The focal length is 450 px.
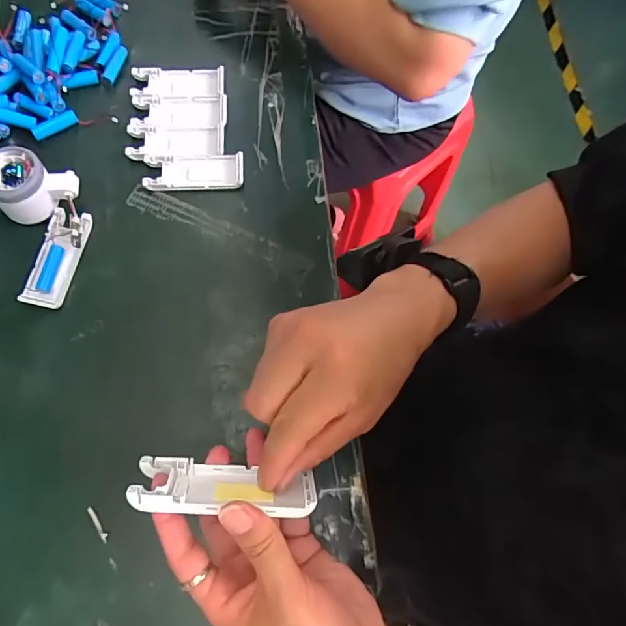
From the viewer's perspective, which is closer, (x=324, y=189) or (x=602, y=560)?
(x=602, y=560)

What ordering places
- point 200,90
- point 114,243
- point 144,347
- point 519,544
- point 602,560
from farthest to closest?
1. point 200,90
2. point 114,243
3. point 144,347
4. point 519,544
5. point 602,560

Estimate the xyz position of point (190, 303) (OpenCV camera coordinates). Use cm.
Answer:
(-12.3, -0.9, 43.6)

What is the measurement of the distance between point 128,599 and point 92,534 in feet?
0.198

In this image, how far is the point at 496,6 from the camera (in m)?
0.459

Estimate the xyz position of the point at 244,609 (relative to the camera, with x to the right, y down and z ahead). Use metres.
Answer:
(-0.038, 0.161, 0.234)

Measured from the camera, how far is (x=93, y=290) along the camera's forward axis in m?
0.433

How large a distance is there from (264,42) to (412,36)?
0.190 m

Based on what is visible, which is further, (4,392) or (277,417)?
(4,392)

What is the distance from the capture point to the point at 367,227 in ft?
3.137

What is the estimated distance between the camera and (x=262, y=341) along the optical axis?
0.432 metres

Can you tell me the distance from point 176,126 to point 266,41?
163mm

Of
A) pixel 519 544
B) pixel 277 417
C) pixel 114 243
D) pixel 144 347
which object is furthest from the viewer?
pixel 114 243

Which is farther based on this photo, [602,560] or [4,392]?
[4,392]

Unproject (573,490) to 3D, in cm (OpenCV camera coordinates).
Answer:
(16.5, 11.6, 31.4)

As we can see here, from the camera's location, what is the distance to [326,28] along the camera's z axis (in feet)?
1.686

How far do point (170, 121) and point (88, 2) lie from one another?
0.674ft

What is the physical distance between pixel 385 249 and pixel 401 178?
23.26 inches

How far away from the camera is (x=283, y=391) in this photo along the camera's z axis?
9.43 inches

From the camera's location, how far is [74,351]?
40.3 cm

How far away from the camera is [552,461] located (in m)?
0.342

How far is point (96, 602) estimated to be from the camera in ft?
1.104

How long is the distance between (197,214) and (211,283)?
8.2cm
